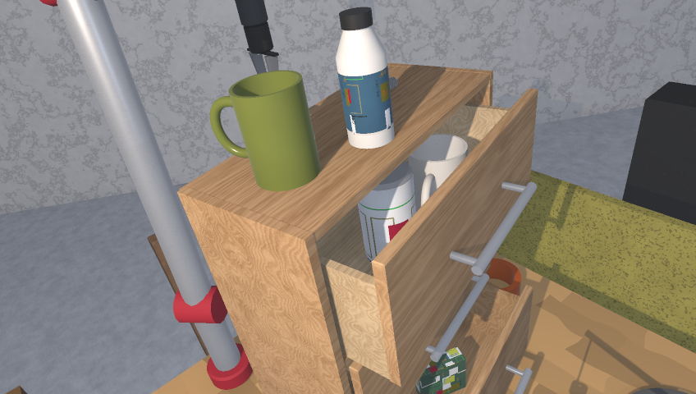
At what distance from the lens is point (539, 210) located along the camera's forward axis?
1065 millimetres

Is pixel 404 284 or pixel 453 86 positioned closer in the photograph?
pixel 404 284

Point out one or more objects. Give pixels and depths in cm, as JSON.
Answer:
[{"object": "box", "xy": [444, 374], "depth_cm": 71.9}, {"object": "mug", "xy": [272, 129], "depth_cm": 38.3}, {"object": "bottle", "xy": [364, 80], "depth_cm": 42.2}]

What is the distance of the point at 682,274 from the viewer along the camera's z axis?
86.8cm

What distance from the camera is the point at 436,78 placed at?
59.8 centimetres

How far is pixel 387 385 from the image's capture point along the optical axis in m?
0.520

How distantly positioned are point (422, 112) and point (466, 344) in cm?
49.8

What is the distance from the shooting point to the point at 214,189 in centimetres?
43.9

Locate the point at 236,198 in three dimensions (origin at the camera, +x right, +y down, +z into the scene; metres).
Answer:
(-0.103, 0.001, 0.419)

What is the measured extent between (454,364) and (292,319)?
38.0 cm

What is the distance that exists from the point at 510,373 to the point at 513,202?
0.328 meters

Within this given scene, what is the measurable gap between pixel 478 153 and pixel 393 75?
0.236 m

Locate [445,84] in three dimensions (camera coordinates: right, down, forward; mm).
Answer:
(124, -144, 577)

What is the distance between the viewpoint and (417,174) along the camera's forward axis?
546mm

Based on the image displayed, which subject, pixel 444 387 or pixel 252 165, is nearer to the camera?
pixel 252 165

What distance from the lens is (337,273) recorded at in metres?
0.381

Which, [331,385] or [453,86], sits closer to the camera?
[331,385]

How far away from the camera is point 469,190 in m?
0.439
